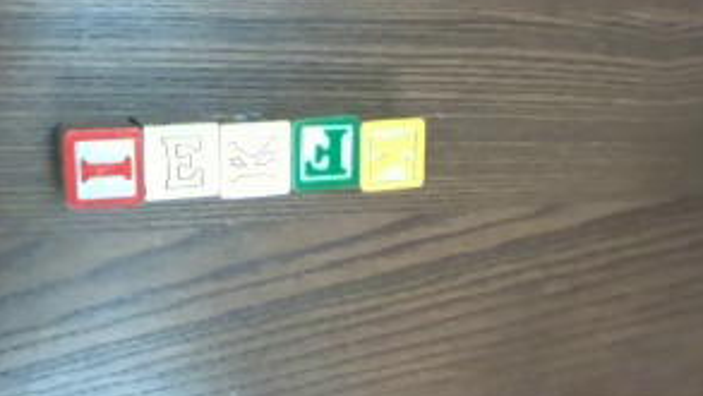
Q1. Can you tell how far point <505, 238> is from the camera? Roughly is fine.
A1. 41cm

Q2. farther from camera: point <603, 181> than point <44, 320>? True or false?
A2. true

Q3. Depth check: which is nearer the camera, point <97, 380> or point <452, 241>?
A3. point <97, 380>

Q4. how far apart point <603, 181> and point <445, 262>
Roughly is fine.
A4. 10cm

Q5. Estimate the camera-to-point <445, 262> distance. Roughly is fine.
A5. 39cm

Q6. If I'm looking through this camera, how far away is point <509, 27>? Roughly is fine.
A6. 38cm

